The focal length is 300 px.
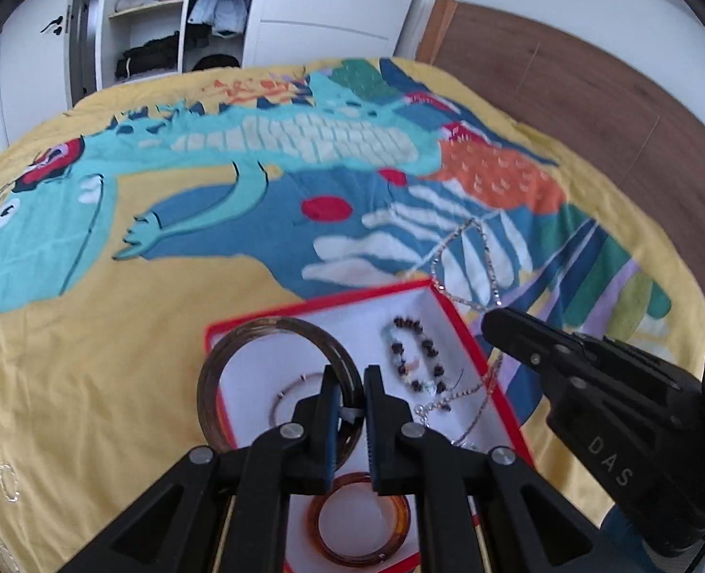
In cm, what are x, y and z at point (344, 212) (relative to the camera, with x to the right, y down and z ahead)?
(-1.0, -9.1, 35.4)

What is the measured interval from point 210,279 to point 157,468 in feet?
0.56

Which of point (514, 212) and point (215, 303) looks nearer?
point (215, 303)

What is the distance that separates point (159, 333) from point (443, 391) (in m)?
0.25

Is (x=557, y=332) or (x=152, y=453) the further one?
(x=152, y=453)

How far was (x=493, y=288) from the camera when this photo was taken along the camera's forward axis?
32.8 cm

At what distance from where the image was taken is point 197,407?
11.1 centimetres

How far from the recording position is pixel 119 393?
17.0cm

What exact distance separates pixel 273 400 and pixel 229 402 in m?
0.03

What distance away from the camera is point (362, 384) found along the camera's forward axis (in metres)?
0.11

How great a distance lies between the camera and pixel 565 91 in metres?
0.56

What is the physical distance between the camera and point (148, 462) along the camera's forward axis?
0.15 m

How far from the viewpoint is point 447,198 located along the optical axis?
1.410 ft

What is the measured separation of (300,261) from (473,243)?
23.3 centimetres

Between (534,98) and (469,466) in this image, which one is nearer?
(469,466)

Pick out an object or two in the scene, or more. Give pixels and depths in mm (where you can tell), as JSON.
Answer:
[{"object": "dark brown bangle", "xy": [222, 362]}, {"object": "thin ring-like bracelet", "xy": [283, 393]}, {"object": "amber bangle", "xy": [399, 527]}, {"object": "wooden headboard", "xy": [573, 92]}, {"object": "red-rimmed white jewelry tray", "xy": [293, 357], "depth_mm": 228}, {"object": "beaded bracelet", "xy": [414, 352]}]

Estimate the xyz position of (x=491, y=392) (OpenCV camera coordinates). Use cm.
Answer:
(12.0, 9.1, 22.2)

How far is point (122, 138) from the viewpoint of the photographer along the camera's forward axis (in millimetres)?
375
